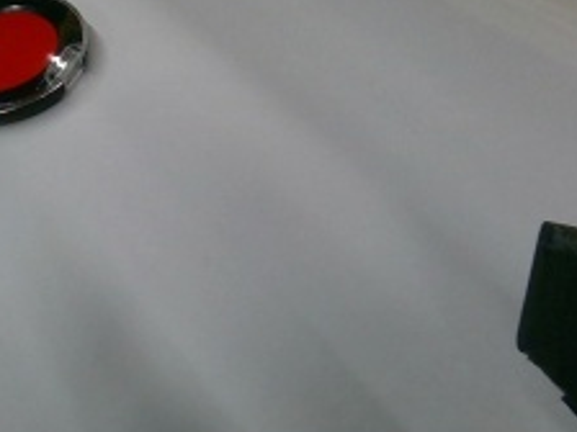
From this vantage point, how far off is the spot at (47, 320)?

roughly 13.5 cm

Is the gap between the camera and the spot at (135, 335) smaller than 5.5 cm? (Y/N)

N

Depth of the spot at (220, 237) from the viewer?

roughly 15.2 cm

